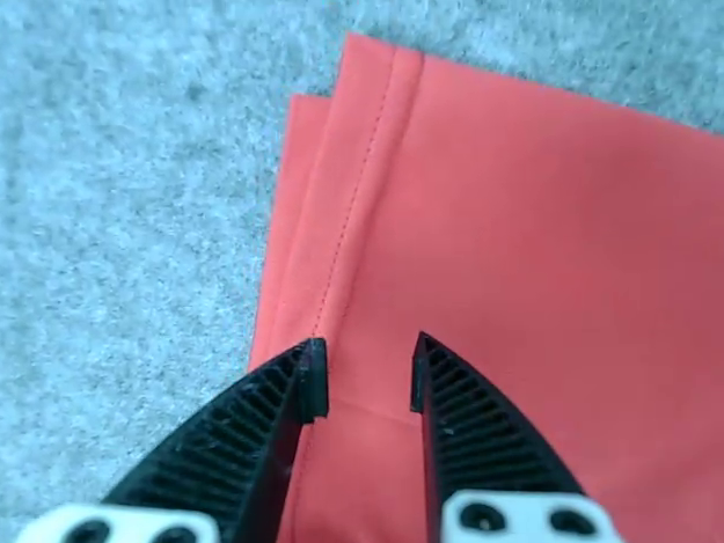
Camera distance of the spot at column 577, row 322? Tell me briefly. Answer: Around 14.5 centimeters.
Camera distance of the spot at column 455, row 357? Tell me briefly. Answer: Around 11.6 centimeters.
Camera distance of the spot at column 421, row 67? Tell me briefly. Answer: Around 13.0 centimeters.
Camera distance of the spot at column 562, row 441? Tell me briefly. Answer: Around 15.2 centimeters.
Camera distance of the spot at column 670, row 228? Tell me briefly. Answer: Around 14.0 centimeters.
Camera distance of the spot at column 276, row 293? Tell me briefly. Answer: Around 14.3 centimeters.
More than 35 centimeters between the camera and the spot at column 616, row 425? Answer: No
